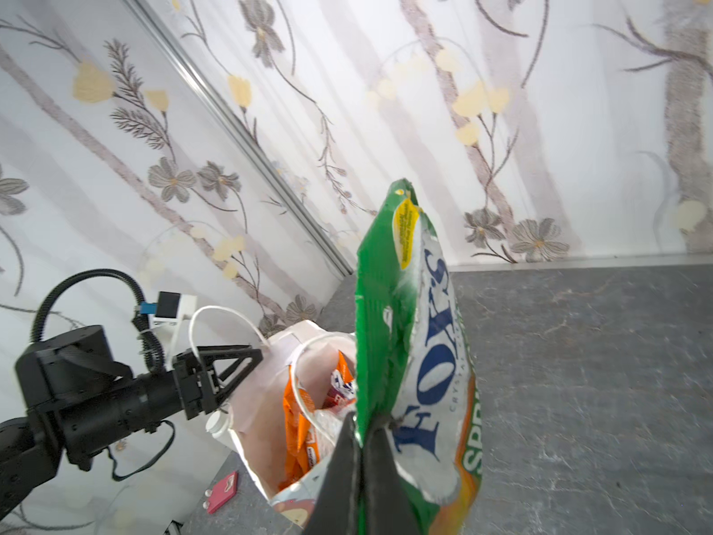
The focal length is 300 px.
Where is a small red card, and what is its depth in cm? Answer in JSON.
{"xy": [223, 489], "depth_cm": 64.6}
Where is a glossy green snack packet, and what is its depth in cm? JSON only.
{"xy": [417, 374], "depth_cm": 9.9}
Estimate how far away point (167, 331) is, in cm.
37.9
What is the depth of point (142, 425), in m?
0.356
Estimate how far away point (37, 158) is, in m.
0.569
